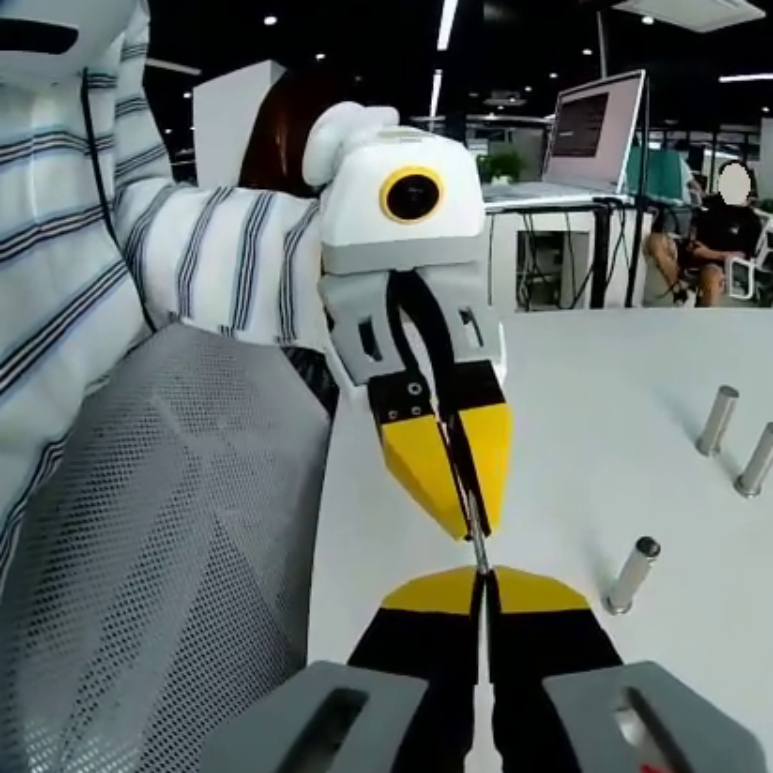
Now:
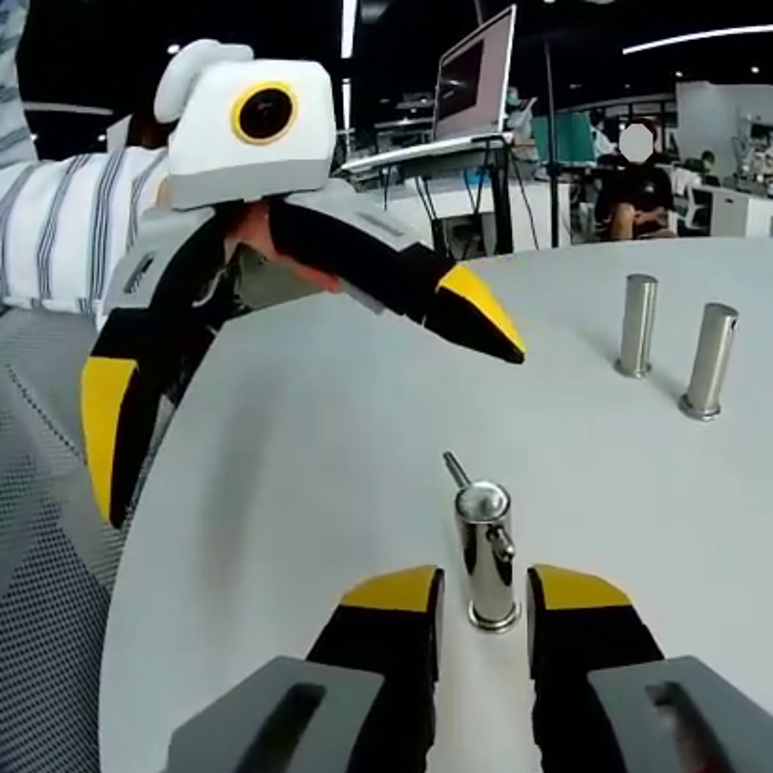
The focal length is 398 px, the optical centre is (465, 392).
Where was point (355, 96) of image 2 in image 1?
[445, 87]
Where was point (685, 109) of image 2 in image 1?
[768, 145]
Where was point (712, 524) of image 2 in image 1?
[740, 569]
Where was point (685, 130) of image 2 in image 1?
[766, 166]
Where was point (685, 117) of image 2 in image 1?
[767, 153]
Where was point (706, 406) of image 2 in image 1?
[752, 488]
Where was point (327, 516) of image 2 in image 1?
[507, 535]
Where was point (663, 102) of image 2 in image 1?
[746, 133]
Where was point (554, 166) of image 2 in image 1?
[642, 197]
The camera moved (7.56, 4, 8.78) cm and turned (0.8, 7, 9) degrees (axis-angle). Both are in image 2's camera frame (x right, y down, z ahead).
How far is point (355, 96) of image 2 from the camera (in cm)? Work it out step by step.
In image 1: (445, 87)
Lens distortion: too large to triangulate
Depth by eye ≈ 377.8 cm
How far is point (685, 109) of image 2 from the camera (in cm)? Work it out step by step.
In image 1: (768, 145)
Lens distortion: too large to triangulate
Depth by eye ≈ 395.3 cm
